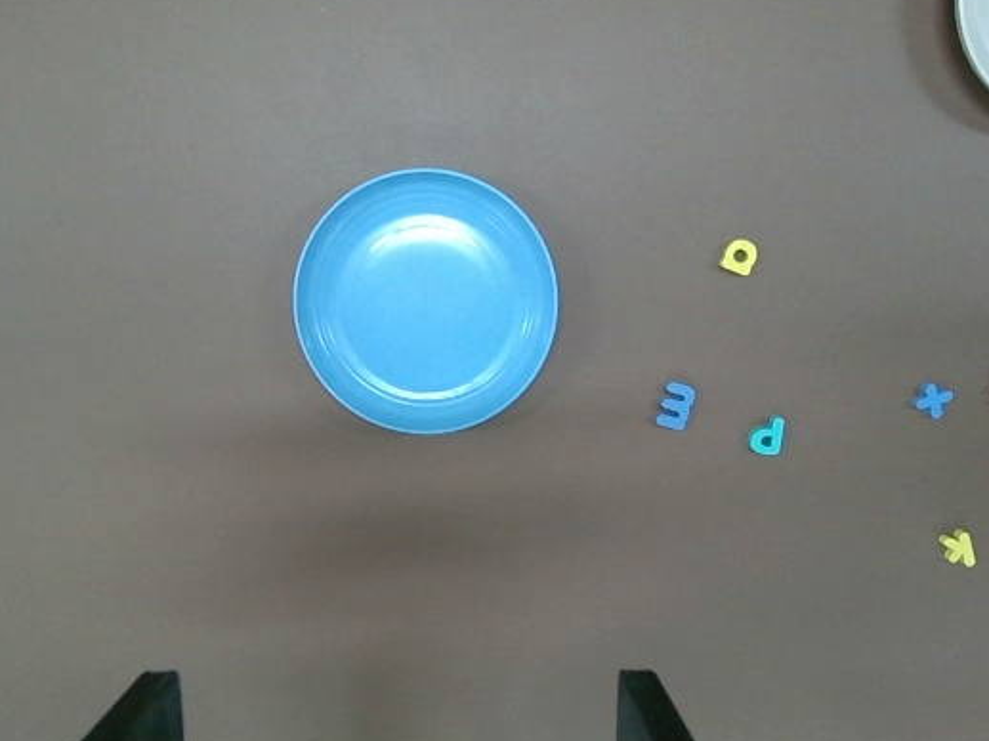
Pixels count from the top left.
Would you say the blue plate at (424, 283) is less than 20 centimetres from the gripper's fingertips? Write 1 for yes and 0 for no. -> 0
